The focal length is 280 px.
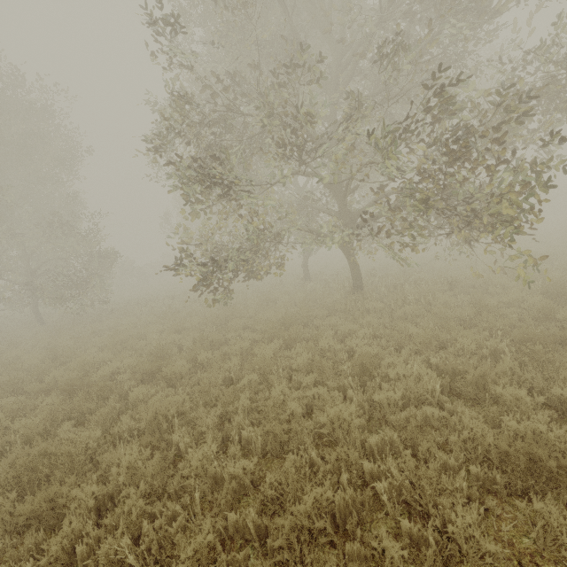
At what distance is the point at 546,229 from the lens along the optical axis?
21.4m

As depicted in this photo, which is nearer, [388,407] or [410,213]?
[388,407]

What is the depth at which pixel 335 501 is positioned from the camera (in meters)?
3.16

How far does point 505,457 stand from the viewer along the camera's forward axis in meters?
3.44

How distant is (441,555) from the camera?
2627 millimetres

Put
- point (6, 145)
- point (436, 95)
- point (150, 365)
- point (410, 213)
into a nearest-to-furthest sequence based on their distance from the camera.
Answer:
point (436, 95) < point (410, 213) < point (150, 365) < point (6, 145)

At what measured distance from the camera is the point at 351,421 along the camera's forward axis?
431cm

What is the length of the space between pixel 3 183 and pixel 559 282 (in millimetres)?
27085

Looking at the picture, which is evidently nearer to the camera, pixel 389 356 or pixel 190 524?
pixel 190 524

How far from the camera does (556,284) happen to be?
8.16 meters

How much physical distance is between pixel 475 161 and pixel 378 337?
4.63 m

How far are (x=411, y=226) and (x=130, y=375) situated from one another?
8236mm

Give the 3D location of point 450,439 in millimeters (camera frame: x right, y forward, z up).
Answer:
(2217, 3764, -2076)

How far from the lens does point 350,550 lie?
2881 millimetres

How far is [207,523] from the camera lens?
10.1 feet

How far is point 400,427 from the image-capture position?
15.1 ft

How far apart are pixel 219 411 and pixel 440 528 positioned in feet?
11.8

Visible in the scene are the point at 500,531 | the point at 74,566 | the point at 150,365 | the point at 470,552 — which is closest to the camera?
the point at 470,552

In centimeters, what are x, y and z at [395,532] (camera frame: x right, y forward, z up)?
(124, 313, -274)

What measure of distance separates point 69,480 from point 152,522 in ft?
4.42

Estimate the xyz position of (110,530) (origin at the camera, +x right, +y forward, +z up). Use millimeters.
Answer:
(-2089, 3420, -2976)

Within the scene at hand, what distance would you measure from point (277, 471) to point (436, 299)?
7.49 m

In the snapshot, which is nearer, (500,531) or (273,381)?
(500,531)
